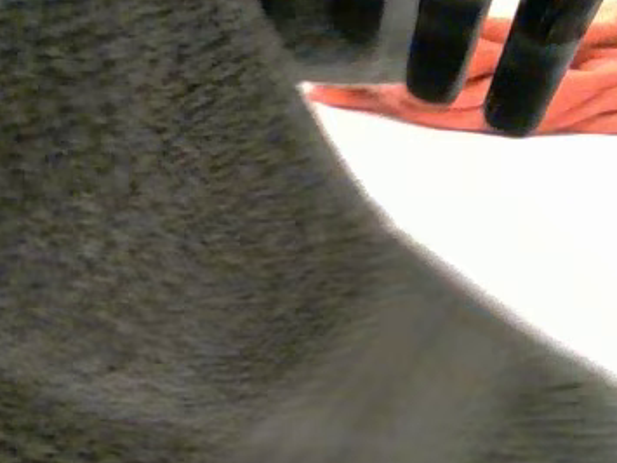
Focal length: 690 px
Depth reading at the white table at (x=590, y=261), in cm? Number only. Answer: 28.9
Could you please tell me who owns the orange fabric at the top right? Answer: I'm sorry, but the photo can't tell me who owns it.
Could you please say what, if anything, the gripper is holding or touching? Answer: Nothing is clearly held; contact is unclear.
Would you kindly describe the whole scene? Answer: A blurry, dark grey, textured material that looks like fabric fills the left and lower parts of the view, next to a bright white surface on the right. Dark gripper fingers reach in from the top, and wrinkled orange-red fabric lies along the upper right.
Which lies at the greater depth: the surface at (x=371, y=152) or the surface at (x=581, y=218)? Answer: surface at (x=371, y=152)
